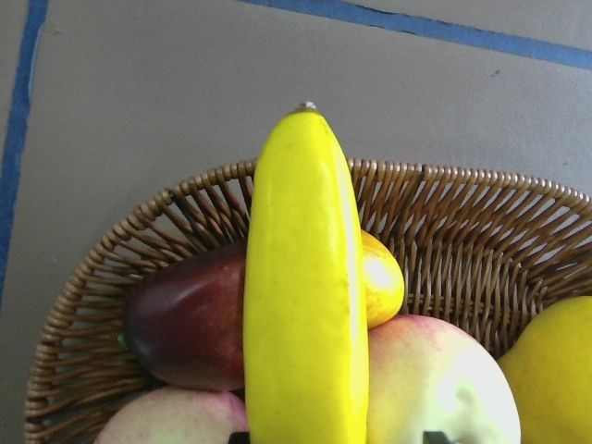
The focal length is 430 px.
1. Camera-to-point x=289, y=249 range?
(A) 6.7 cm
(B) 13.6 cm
B
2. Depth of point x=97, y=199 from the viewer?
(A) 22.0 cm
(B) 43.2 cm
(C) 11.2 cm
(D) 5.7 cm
A
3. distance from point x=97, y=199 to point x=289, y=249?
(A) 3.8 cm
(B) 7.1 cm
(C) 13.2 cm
C
